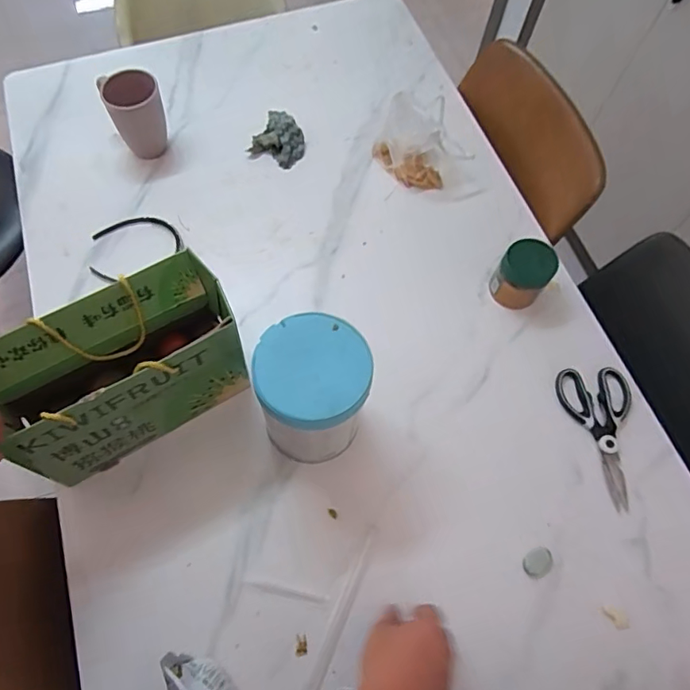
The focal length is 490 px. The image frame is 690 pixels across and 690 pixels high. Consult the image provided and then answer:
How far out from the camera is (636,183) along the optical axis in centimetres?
143.4

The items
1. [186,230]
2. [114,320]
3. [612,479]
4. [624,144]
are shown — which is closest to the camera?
[114,320]

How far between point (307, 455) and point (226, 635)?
0.236 metres

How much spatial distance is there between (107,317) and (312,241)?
0.362 m

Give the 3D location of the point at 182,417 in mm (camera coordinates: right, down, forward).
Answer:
(-223, 100, 644)

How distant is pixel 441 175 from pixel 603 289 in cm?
33.0

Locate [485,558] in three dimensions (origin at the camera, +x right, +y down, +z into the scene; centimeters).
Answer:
(17.3, 26.9, 60.4)

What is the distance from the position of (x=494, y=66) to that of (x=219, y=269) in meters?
0.577

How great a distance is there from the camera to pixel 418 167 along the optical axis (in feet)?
2.870

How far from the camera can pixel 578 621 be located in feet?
1.899

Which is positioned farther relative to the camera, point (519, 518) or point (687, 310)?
point (687, 310)

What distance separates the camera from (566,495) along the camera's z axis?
633 mm

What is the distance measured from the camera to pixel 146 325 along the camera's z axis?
0.595m

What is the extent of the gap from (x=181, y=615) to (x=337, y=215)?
635 mm

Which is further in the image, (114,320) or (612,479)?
(612,479)

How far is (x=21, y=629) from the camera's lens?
508 millimetres

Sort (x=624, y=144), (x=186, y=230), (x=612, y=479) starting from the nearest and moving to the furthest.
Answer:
(x=612, y=479)
(x=186, y=230)
(x=624, y=144)

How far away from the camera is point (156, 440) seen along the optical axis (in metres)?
0.668

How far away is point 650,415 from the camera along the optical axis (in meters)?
0.696

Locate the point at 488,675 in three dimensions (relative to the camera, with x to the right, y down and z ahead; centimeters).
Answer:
(16.8, 39.0, 55.3)

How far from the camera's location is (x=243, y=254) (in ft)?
2.608

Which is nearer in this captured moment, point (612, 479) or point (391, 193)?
point (612, 479)

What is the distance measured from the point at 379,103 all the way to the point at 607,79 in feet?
2.811
